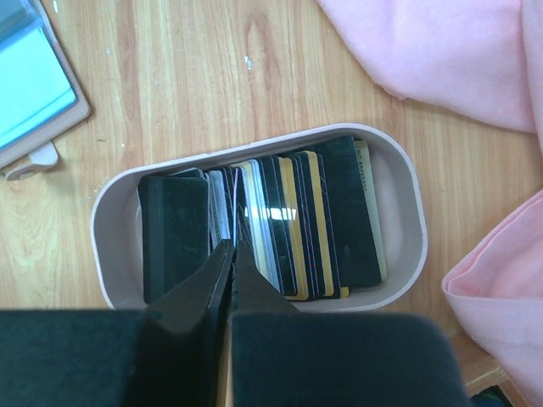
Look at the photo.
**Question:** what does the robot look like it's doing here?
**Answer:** it seems to be reaching into a container to pick out a card.

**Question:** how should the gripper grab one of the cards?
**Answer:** pinch it gently by its thin edges

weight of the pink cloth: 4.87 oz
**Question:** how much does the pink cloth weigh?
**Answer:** 4.87 oz

**Question:** The credit cards at (290, 220) are how far from the camera?
**Answer:** That's 218 mm.

**Question:** Measure the spot at (417, 229) to the spot at pixel (288, 57), straight line.
**Answer:** Around 135 mm.

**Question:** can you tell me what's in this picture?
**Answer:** a dark gripper is over a pale rounded bin full of thin cards on a wooden surface, with pink fabric on the right and a pale blue item at the top left.

